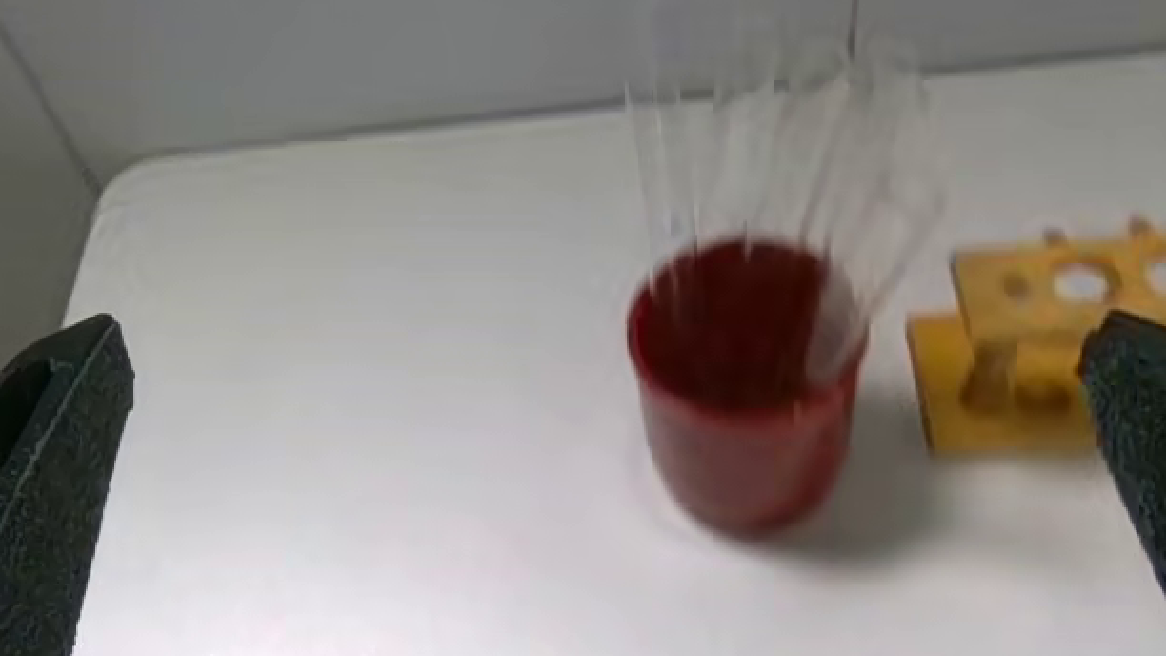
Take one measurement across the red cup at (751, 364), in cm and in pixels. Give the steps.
Real size ≈ 10.9 cm
Opposite edges: (726, 242), (784, 524)
Size in pixels = √((784 - 726)² + (524 - 242)²) = 288 px
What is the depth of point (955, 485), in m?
0.48
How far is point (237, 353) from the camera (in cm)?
59.0
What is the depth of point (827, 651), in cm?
45.3
